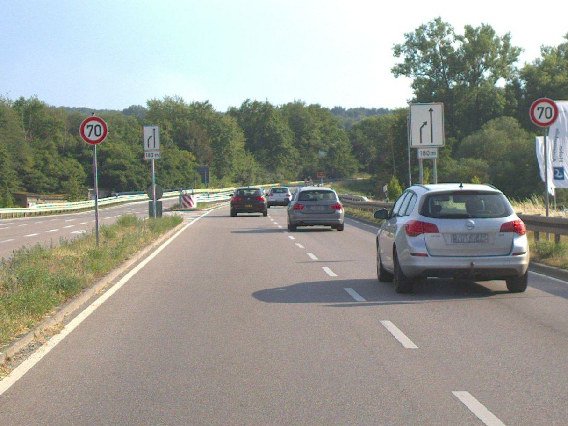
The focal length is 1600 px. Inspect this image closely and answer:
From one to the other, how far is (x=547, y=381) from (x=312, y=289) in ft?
36.1

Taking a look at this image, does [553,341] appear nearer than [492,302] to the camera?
Yes

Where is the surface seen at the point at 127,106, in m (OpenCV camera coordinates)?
(-3.36, -2.26, 34.32)

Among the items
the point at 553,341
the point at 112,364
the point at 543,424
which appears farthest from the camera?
the point at 553,341

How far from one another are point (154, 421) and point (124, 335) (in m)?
5.94

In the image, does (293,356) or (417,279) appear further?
(417,279)

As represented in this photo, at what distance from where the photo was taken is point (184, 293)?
895 inches

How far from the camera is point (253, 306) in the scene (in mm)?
19919

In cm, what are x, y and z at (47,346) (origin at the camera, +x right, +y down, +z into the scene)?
(-221, 124, 1495)

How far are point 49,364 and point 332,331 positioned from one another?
3.95m

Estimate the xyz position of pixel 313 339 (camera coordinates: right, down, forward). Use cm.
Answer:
(29, 124, 1587)

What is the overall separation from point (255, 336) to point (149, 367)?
2950 millimetres

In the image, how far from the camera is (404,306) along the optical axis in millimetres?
19845

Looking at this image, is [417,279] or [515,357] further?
[417,279]

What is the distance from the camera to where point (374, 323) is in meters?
17.6

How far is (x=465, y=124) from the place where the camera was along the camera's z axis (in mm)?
58875

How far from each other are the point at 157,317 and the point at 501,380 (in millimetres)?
6629

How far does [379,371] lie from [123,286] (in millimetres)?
11271

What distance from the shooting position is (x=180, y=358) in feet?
46.4

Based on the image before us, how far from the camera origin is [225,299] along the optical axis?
21.5 metres

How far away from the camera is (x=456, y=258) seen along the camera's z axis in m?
20.4

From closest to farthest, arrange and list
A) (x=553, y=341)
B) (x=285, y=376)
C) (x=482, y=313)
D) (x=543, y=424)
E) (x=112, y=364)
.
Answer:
(x=543, y=424) < (x=285, y=376) < (x=112, y=364) < (x=553, y=341) < (x=482, y=313)

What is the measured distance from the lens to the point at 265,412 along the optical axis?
1080 cm
